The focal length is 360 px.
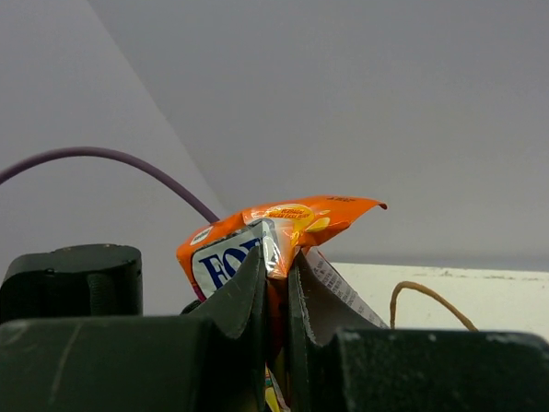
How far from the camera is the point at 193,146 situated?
2.478 feet

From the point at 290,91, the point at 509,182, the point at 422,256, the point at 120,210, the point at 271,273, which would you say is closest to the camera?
the point at 271,273

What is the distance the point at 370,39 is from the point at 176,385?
48.2cm

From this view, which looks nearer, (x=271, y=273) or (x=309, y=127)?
(x=271, y=273)

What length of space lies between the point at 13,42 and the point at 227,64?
329 millimetres

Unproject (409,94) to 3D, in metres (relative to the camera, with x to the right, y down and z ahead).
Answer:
(0.172, -0.142, 0.459)

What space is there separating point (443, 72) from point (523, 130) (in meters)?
0.116

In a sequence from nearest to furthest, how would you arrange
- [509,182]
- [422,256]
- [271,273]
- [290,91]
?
[271,273] < [509,182] < [290,91] < [422,256]

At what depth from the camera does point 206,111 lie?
0.671 m

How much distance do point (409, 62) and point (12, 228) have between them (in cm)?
60.7

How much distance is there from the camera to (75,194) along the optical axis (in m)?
0.617

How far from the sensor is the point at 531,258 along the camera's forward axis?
513mm

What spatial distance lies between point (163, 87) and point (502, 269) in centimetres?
65.7

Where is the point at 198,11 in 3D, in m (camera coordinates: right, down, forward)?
(-0.113, -0.289, 0.542)

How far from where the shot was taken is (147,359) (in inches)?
1.25

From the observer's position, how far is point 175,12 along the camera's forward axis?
564 millimetres

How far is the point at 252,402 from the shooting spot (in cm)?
6.5

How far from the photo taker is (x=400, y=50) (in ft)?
1.415

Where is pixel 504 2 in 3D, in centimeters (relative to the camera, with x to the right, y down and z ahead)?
(22.7, -20.1, 35.4)

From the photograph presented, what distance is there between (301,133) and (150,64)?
1.034ft

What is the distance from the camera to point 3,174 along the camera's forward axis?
240 mm

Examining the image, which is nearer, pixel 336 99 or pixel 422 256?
pixel 336 99

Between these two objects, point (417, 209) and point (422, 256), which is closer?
point (417, 209)
